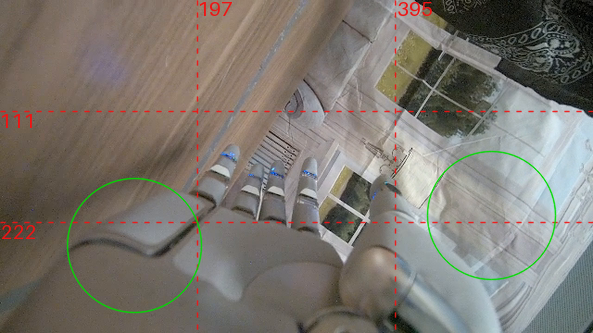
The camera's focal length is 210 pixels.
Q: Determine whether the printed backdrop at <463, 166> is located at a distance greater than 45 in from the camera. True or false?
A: False
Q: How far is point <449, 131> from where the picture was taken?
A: 20.3 in from the camera.
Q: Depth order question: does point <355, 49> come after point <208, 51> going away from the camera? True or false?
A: True
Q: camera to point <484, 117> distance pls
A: I'd estimate 19.3 in.
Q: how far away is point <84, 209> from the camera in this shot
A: Estimated at 5.5 in.
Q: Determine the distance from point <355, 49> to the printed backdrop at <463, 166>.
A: That's roughly 15.2 in.
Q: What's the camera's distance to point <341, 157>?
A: 21.8 in.
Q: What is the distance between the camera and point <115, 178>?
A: That's 5.8 in.
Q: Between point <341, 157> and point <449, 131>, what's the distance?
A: I get 10.7 in.
